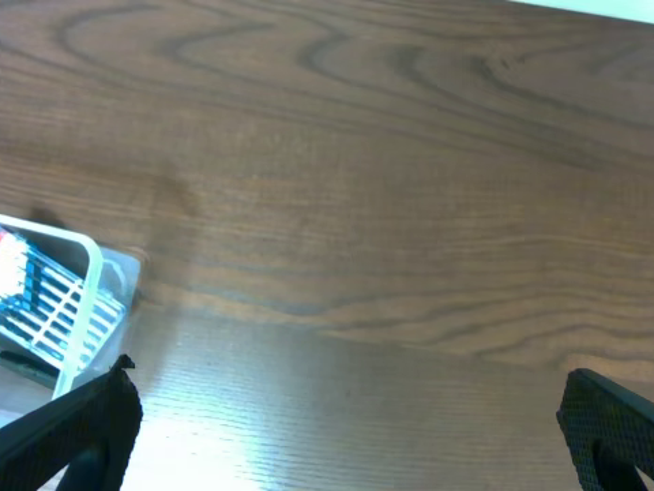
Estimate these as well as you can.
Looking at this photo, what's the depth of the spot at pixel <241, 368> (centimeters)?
40.1
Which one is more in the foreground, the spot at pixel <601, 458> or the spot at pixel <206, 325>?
spot at pixel <601, 458>
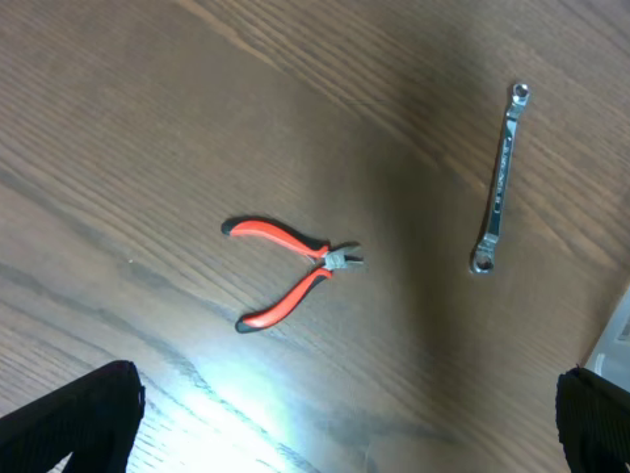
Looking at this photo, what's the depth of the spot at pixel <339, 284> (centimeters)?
33.7
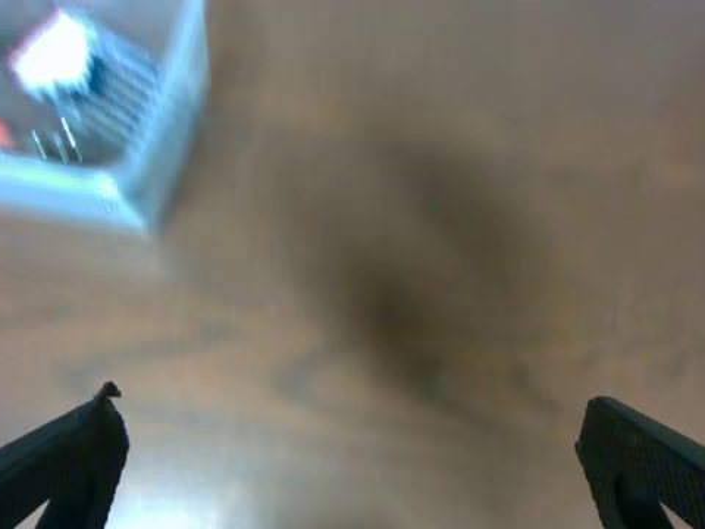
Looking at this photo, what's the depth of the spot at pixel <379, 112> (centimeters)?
42.3
